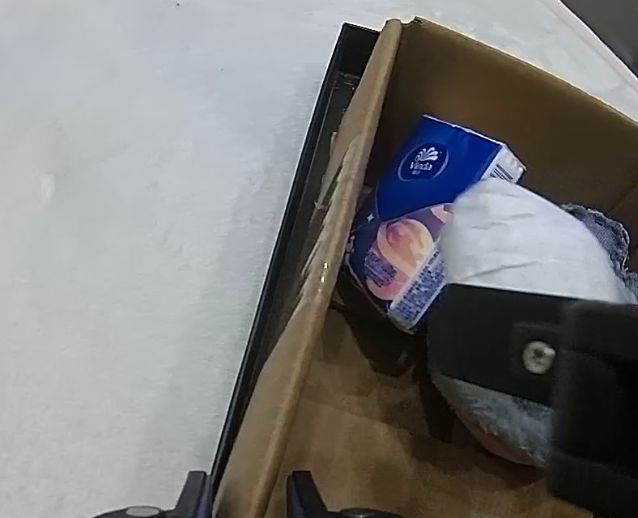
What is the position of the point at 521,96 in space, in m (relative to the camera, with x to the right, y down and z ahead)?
(0.076, -0.062, 0.211)

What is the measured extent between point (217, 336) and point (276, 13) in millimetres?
219

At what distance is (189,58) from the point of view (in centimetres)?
30.9

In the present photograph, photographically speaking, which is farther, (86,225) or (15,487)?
(86,225)

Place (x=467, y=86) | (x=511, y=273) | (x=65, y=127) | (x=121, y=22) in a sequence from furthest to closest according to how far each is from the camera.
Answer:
(x=121, y=22), (x=65, y=127), (x=467, y=86), (x=511, y=273)

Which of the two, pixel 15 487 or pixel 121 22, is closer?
pixel 15 487

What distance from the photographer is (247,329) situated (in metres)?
0.227

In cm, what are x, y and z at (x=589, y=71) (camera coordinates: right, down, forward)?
(19.1, -13.6, 38.2)

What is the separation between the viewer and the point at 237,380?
0.196m

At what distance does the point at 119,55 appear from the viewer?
0.992 ft

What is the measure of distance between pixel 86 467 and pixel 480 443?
0.143 m

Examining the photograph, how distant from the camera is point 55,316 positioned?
0.214 m

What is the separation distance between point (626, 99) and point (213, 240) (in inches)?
12.11

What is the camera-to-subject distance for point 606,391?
57mm

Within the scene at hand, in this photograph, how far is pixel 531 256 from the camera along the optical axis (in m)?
0.113

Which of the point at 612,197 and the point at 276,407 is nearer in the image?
the point at 276,407

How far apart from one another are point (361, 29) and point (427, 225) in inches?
5.89

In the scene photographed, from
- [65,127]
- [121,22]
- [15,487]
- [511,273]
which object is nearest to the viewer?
[511,273]

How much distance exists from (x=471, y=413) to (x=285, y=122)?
0.174m

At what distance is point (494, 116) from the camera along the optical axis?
0.221 m

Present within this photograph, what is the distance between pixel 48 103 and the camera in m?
0.275

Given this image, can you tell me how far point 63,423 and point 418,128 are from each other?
0.166 metres

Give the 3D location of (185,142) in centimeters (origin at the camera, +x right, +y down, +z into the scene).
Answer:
(-6.1, -5.6, 27.4)
